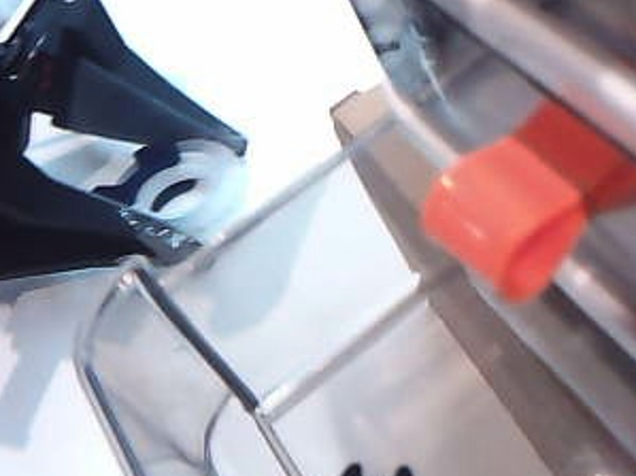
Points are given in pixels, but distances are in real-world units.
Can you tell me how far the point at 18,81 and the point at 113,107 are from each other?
0.039 m

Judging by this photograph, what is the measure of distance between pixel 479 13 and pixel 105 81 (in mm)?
301

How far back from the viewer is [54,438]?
353 mm

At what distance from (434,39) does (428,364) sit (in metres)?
0.192

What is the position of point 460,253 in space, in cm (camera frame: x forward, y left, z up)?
(10.9, -1.6, -0.2)

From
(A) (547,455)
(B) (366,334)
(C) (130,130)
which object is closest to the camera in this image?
(A) (547,455)

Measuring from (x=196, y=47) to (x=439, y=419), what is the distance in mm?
245

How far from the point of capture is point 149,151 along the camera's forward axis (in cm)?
39.6

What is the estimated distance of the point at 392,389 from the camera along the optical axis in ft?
1.014

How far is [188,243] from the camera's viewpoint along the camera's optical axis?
0.380 metres

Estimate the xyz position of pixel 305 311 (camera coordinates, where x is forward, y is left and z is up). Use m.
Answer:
(0.343, 0.004, -0.025)

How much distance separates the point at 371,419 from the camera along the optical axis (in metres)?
0.306

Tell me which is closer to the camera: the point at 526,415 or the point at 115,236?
the point at 526,415

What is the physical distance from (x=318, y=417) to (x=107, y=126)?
148 millimetres

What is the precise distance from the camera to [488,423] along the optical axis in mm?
288

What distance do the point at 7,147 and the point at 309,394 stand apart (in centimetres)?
13.3

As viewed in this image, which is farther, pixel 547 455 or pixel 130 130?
pixel 130 130

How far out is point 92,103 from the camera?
1.252 ft

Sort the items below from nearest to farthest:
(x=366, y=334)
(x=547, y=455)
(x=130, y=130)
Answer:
(x=547, y=455) → (x=366, y=334) → (x=130, y=130)

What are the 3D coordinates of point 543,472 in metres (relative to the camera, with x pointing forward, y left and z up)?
(0.272, -0.063, -0.065)

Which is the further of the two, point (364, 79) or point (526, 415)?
point (364, 79)

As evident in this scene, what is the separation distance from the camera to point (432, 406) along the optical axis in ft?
0.982

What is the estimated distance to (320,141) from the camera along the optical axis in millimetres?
394
